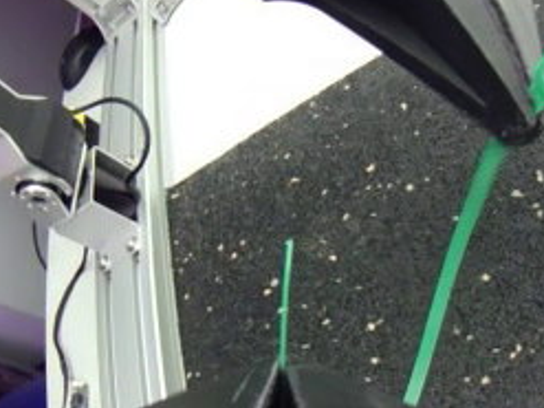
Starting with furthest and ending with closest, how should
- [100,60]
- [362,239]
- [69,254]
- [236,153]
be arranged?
[100,60], [69,254], [236,153], [362,239]

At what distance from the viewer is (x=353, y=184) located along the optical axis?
1.156 feet

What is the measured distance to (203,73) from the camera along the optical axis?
1.805ft

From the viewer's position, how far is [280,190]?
39.1 cm

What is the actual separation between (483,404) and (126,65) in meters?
0.558

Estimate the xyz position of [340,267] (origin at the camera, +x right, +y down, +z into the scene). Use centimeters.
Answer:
(4.6, 4.3, 33.1)

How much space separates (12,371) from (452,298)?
5.663ft

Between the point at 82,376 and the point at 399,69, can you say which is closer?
the point at 399,69

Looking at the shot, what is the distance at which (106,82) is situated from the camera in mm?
626

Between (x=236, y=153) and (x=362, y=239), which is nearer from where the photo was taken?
(x=362, y=239)

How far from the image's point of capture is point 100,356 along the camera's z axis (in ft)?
1.324

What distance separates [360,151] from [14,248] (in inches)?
58.71

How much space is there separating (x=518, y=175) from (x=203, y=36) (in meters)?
0.428

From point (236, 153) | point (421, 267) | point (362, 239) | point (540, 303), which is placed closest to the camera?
point (540, 303)

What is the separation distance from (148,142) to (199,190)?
0.276 ft

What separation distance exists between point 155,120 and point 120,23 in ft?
0.786

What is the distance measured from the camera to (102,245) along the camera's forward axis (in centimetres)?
44.0

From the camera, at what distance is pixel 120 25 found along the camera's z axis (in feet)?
2.201

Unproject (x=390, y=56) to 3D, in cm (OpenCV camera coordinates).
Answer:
(2.8, -3.6, 11.5)

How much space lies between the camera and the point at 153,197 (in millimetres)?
459

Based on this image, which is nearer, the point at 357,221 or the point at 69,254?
the point at 357,221

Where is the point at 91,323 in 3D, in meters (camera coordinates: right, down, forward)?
(-0.190, 0.122, 0.489)

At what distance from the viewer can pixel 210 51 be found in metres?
0.562
